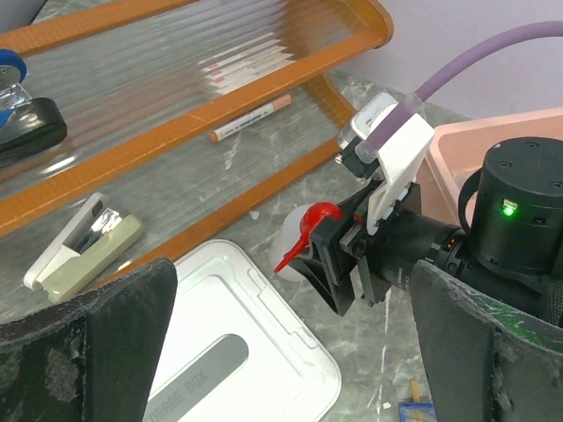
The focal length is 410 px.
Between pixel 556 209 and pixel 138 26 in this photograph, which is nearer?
pixel 556 209

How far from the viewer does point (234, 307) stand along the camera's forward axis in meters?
0.423

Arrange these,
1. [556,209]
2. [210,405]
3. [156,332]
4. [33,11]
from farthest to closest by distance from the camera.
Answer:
1. [33,11]
2. [210,405]
3. [556,209]
4. [156,332]

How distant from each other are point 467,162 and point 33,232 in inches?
19.93

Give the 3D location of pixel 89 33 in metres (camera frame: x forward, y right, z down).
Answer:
(0.351, -0.159, -0.147)

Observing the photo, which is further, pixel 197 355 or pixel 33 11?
pixel 33 11

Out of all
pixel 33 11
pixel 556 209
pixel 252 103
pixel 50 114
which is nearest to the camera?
pixel 556 209

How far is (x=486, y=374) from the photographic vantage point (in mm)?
82

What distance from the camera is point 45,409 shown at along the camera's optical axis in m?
0.078

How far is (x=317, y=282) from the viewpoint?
340 millimetres

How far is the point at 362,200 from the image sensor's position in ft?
0.924

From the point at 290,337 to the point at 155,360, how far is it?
307mm

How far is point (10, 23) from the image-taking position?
524mm

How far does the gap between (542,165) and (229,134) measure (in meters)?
0.366

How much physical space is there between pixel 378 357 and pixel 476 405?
38.9 centimetres

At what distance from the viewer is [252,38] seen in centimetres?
47.7

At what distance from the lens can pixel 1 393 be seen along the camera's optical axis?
0.068 meters

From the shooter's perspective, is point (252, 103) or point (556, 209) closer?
point (556, 209)

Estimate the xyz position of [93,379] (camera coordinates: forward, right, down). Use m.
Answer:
(0.095, -0.043, 0.039)

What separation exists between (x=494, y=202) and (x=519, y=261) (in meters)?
0.037

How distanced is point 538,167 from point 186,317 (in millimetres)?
334

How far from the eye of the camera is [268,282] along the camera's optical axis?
1.464 ft

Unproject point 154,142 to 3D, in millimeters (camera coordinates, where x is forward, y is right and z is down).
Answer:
(320, -96, -52)
